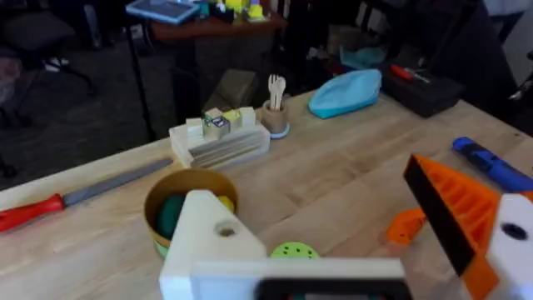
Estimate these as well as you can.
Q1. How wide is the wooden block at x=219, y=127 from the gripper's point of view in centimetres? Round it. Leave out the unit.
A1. 5

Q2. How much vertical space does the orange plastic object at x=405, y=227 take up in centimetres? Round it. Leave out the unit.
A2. 8

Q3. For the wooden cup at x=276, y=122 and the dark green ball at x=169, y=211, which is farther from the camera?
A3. wooden cup

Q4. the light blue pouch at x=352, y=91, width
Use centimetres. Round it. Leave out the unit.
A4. 10

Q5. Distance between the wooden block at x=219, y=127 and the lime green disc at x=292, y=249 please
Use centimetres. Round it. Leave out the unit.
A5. 28

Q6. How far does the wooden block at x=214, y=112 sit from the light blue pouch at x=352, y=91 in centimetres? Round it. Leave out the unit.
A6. 38

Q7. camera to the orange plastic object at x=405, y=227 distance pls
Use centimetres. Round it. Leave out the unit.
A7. 51

